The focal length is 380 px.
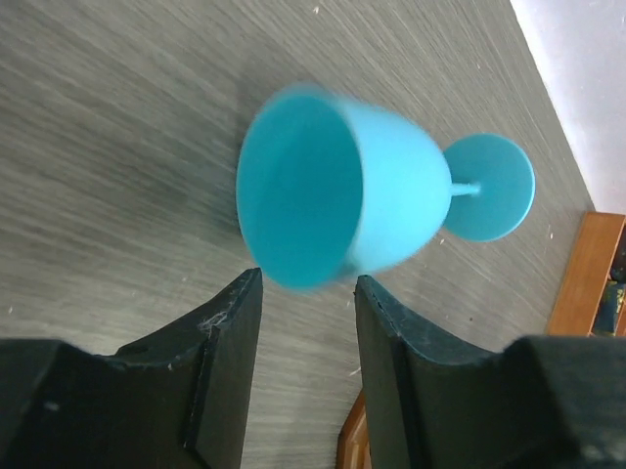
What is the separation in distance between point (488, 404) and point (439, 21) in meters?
0.288

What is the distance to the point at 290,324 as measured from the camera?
0.225m

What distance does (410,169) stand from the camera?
0.485ft

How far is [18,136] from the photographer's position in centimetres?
13.0

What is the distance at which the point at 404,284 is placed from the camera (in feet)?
0.967

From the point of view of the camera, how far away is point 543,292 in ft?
1.663

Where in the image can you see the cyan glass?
(337,191)

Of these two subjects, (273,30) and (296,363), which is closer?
(273,30)

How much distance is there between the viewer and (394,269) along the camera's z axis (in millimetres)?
283

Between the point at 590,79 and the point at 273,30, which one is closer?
the point at 273,30

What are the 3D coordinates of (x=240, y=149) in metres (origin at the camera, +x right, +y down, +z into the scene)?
(-0.035, -0.042, 0.185)

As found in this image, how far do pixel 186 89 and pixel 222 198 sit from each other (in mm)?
51

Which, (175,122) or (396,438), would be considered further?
(175,122)

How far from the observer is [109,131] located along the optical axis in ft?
0.484

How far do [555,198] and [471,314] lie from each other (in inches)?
8.34

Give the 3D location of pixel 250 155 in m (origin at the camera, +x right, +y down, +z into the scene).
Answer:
(-0.028, -0.037, 0.175)

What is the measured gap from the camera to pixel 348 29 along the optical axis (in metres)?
0.215

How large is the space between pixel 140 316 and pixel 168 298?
0.046ft
